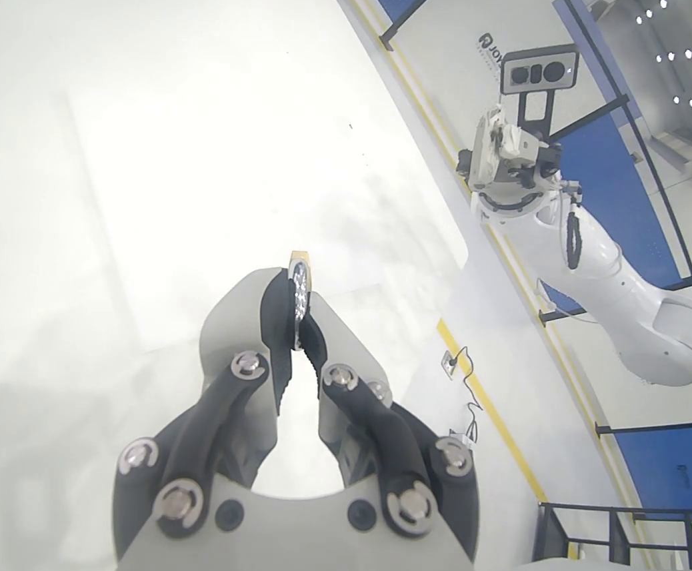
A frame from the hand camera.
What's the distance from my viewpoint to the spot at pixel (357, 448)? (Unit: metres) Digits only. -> 0.081
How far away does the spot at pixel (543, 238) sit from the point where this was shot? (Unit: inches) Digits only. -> 15.5
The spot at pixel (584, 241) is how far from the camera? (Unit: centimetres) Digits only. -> 39.6
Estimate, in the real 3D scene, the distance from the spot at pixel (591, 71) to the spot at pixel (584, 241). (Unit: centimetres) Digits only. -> 267.7
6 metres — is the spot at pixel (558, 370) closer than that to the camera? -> Yep.
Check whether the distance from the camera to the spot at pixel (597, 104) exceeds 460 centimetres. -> Nope.
